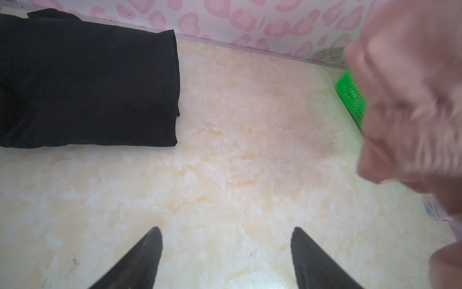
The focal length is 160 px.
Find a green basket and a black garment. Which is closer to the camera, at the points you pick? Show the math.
Green basket: at (349, 91), depth ≈ 49.7 cm
Black garment: at (90, 78), depth ≈ 27.1 cm
Compare the depths: 27.1 < 49.7
Answer: black garment
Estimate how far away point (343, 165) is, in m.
0.436
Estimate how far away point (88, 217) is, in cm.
24.1
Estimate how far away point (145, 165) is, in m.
0.288
